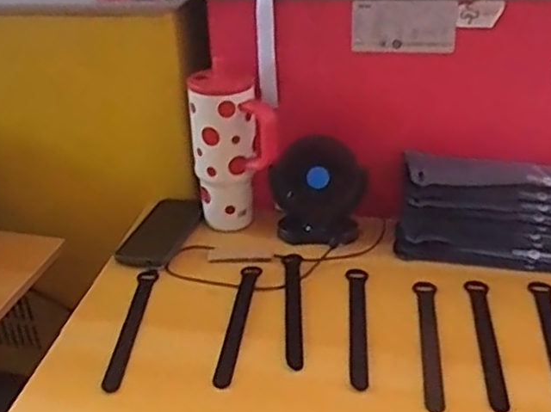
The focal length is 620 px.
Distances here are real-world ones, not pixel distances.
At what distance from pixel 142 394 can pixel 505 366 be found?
37.2cm

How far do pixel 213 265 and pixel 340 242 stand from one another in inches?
6.97

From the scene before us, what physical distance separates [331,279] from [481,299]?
17.8 cm

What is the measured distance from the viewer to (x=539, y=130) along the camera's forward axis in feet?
2.68

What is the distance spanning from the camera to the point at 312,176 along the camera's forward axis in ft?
2.64

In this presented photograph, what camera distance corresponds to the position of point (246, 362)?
2.160 ft

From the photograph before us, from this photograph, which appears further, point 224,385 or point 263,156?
point 263,156

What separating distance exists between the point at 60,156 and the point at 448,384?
890 mm

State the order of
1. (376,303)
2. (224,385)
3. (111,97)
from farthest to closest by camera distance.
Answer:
(111,97), (376,303), (224,385)

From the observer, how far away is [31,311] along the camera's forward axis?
1.32m

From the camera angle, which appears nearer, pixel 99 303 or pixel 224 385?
pixel 224 385

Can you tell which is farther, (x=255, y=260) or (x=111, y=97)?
(x=111, y=97)

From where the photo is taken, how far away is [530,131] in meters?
0.82

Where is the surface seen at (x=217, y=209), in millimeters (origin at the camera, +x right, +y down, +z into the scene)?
(-83, 5, 882)

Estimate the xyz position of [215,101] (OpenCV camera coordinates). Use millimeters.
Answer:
(-79, -137, 808)

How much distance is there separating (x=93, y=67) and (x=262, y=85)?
1.580 ft

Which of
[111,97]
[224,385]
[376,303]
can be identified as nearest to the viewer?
[224,385]

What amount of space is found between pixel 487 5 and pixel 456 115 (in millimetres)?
149

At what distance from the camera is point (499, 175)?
0.79 m

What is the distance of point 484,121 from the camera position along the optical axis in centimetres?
82.7

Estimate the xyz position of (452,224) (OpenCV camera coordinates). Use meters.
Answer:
(0.222, 0.022, 0.793)

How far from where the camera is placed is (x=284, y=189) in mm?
845

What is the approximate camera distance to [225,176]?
84.6 centimetres
